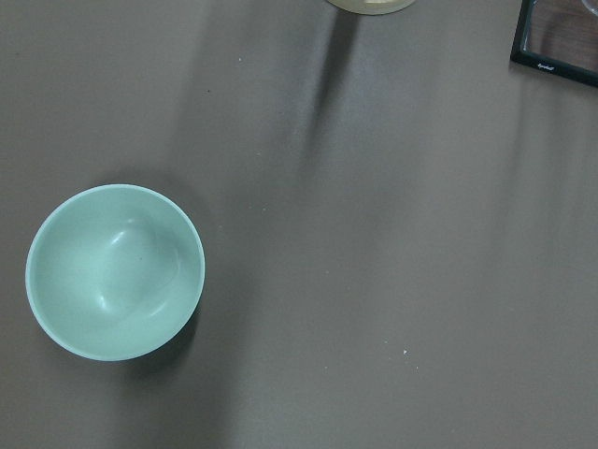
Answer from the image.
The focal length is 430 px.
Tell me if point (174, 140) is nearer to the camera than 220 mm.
No.
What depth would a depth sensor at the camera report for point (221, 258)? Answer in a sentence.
Measured from the camera, point (221, 258) is 395 mm away.
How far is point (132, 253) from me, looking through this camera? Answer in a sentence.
Looking through the camera, point (132, 253) is about 385 mm away.
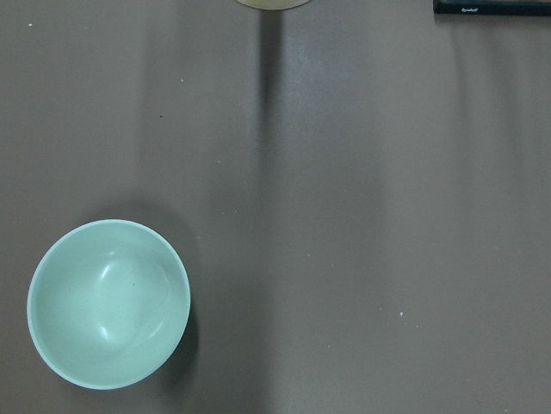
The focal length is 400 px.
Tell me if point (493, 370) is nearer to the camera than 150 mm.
No.
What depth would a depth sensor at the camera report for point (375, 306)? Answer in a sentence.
Measured from the camera, point (375, 306) is 373 mm away.
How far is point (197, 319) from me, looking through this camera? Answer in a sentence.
Looking through the camera, point (197, 319) is about 375 mm away.
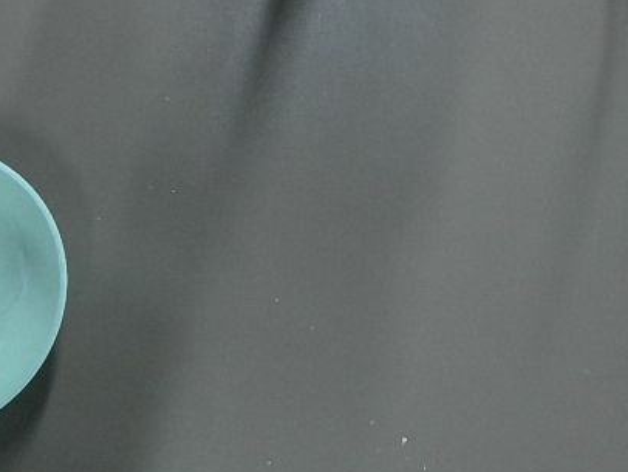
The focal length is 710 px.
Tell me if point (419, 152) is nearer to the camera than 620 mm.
Yes.
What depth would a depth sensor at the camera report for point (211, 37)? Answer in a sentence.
Measured from the camera, point (211, 37) is 405 mm away.
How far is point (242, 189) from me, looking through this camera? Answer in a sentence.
Looking through the camera, point (242, 189) is about 398 mm away.
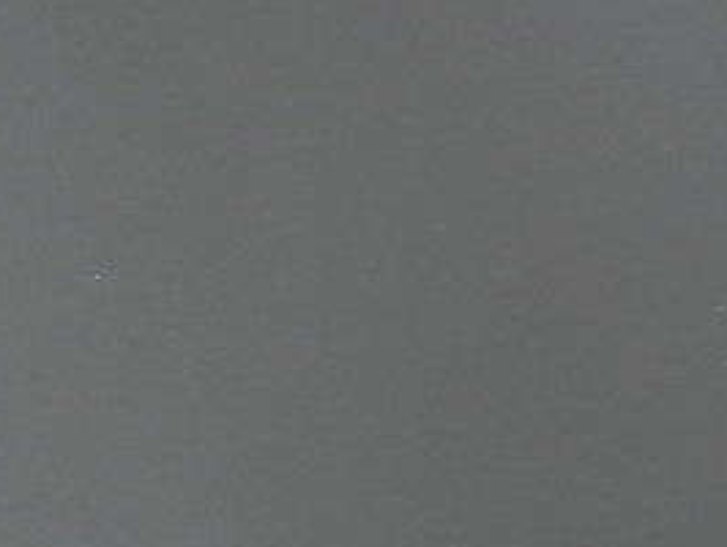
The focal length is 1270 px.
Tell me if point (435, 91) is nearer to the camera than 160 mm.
No.
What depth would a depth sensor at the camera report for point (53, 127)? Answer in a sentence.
Measured from the camera, point (53, 127) is 360 mm away.
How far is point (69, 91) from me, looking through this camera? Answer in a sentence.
Looking through the camera, point (69, 91) is about 360 mm away.
